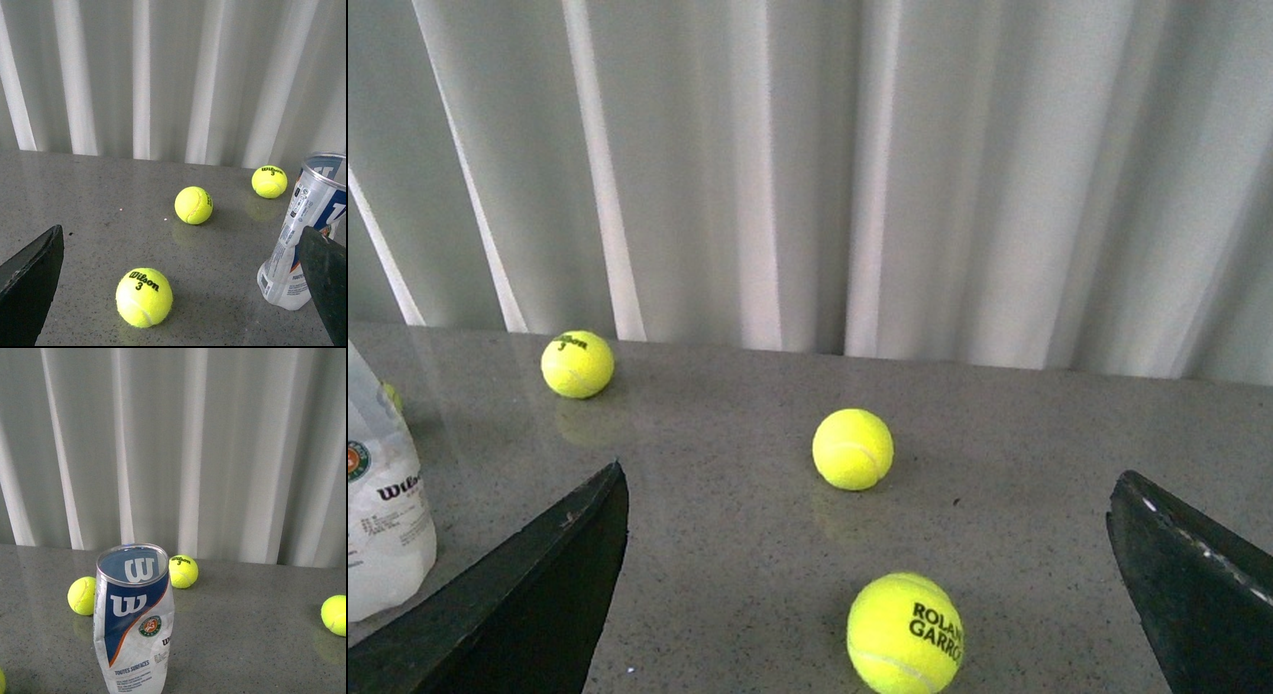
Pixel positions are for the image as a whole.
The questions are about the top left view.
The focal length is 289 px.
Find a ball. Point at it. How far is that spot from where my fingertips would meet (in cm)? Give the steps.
Where the fingertips would meet: pixel (177, 238), depth: about 10.2 cm
Ball: pixel (144, 297), depth: about 32.5 cm
Forward = object depth - fingertip depth = 32.5 - 10.2 = 22.3 cm
Right of the fingertips: about -1.8 cm
Down from the fingertips: about 11.5 cm
Straight-line distance = sqrt(forward^2 + right^2 + down^2) = sqrt(22.3^2 + (-1.8)^2 + 11.5^2) = 25.2 cm
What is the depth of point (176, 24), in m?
0.562
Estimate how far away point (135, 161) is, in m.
0.722
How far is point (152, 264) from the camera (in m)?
0.438
